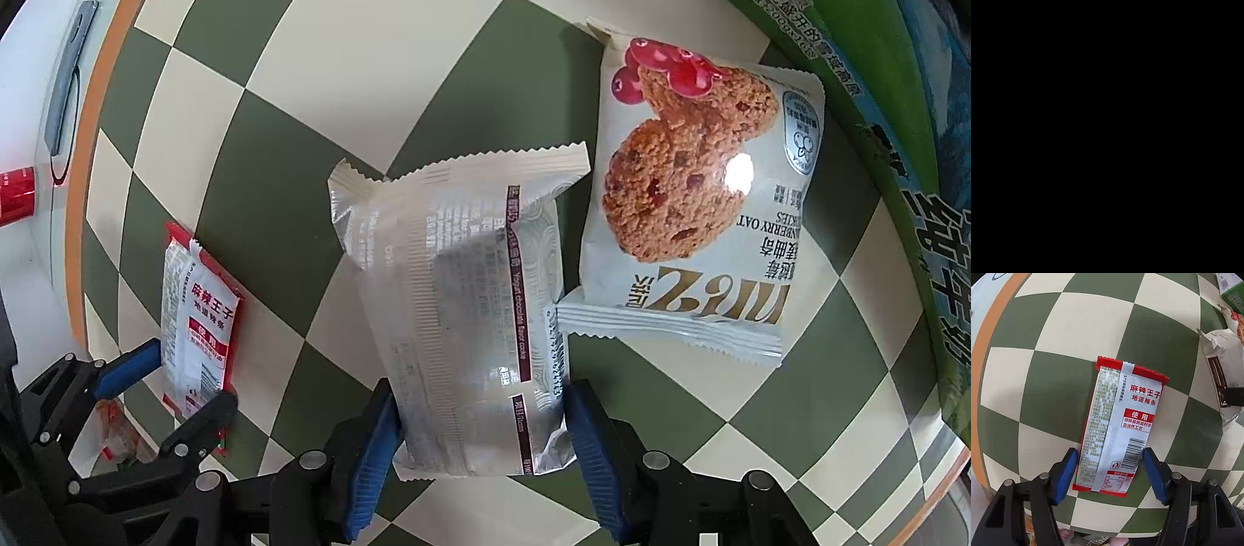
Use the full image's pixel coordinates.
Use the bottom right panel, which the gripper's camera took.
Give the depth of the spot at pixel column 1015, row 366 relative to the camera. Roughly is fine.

Depth: 11 cm.

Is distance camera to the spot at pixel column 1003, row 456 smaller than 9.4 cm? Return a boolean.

False

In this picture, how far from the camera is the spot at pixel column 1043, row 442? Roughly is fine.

12 cm from the camera.

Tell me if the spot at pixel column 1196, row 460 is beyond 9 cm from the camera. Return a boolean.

True

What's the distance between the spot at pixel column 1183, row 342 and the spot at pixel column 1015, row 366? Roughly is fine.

It comes to 17 cm.

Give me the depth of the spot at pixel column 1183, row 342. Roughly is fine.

Roughly 10 cm.

